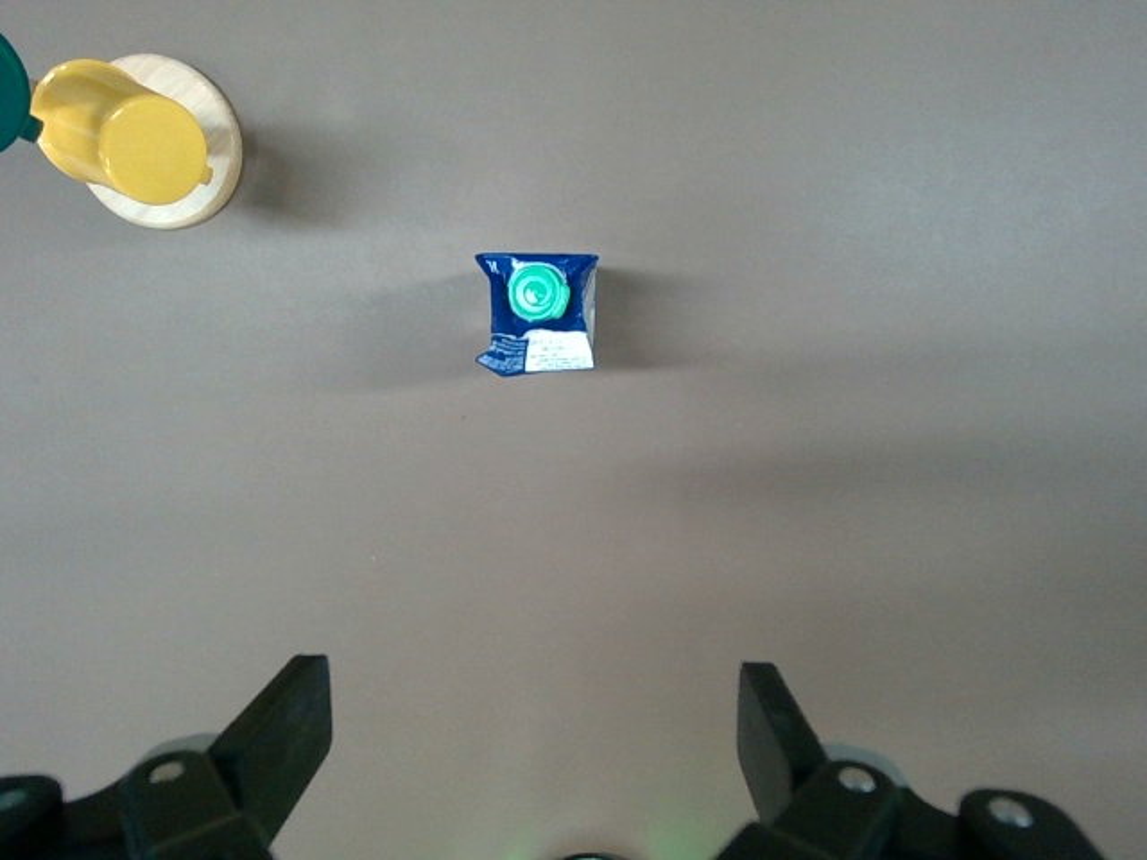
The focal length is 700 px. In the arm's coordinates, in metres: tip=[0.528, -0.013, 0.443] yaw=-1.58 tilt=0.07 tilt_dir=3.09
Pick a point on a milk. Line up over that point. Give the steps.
Milk: pixel (538, 310)
Where the gripper would land: (569, 426)
Error right in the picture ~ -0.011 m
Error up in the picture ~ 0.096 m
Picture right, in the arm's axes = (cos(yaw), sin(yaw)) = (cos(-1.58), sin(-1.58)) = (-0.009, -1.000)
Picture up, in the arm's axes = (-sin(yaw), cos(yaw)) = (1.000, -0.009)
Move = error right * picture right + error up * picture up = -0.011 * (-0.009, -1.000) + 0.096 * (1.000, -0.009) = (0.096, 0.010) m
New position = tip + move = (0.528, -0.013) + (0.096, 0.010) = (0.624, -0.003) m
Length of the move = sqrt(0.096**2 + 0.010**2) = 0.097 m
Lined up to begin with (within 0.02 m)? 0.097 >= 0.02, so no
